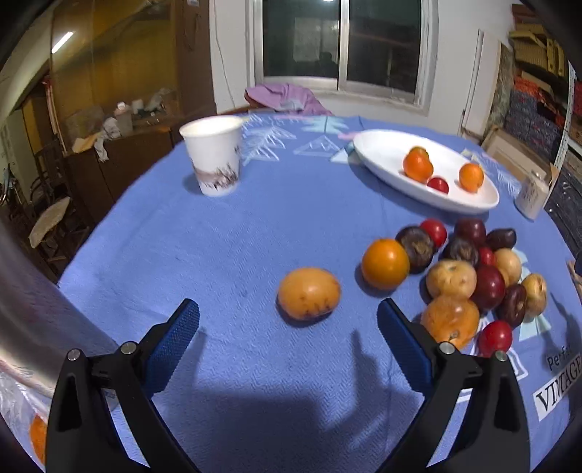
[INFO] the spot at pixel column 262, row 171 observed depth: 0.302m.
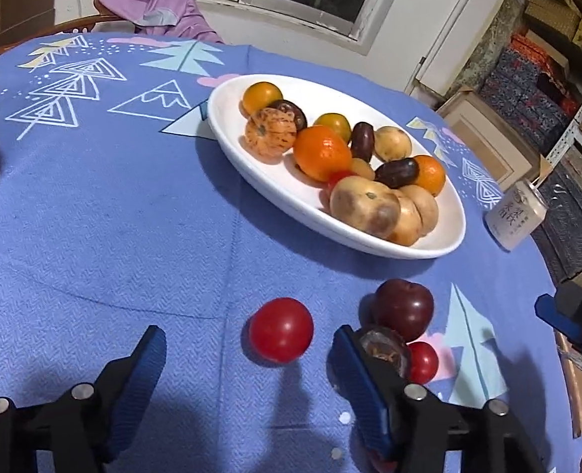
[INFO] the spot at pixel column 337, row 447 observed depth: 0.128m.
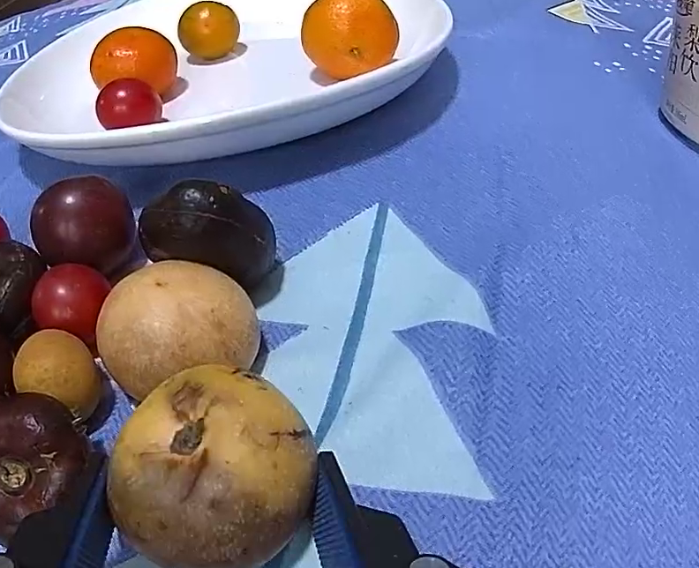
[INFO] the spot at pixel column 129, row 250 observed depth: 0.177m.
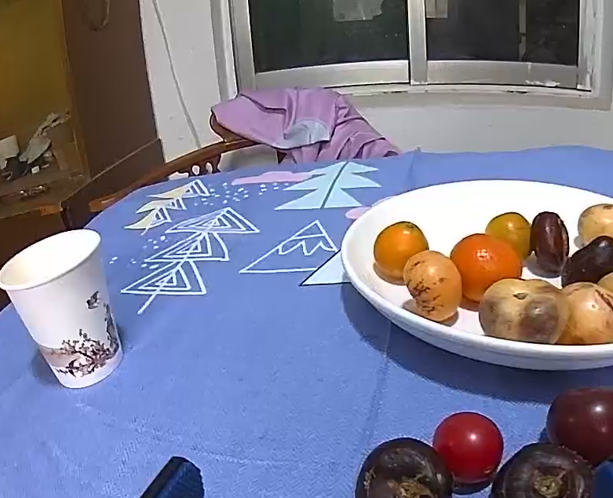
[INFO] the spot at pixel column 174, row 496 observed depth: 0.094m.
